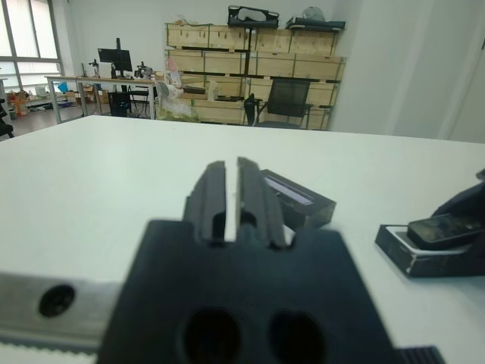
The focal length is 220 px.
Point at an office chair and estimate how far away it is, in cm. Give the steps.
Pixel: (287, 102)
Opposite edges: (244, 103), (305, 103)
Apparent span = 305 − 244 = 61 px
Physical span ≈ 68.3 cm
Distance = focal length × physical span / apparent span = 220 × 68.3 / 61 = 246.3 cm
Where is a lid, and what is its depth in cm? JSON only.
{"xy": [297, 200], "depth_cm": 23.3}
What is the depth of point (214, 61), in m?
2.779
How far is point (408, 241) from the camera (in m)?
0.188
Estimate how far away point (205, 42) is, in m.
2.716
